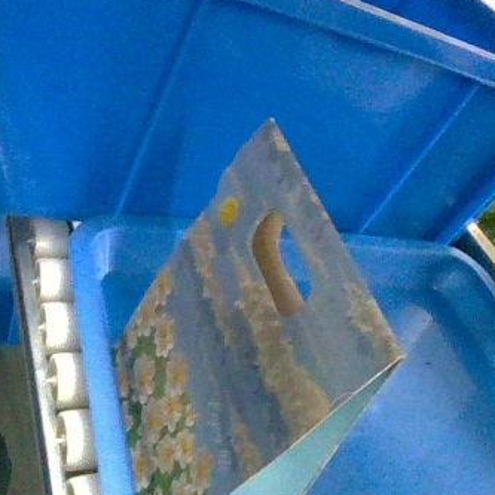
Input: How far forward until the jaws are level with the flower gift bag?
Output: 10.7 centimetres
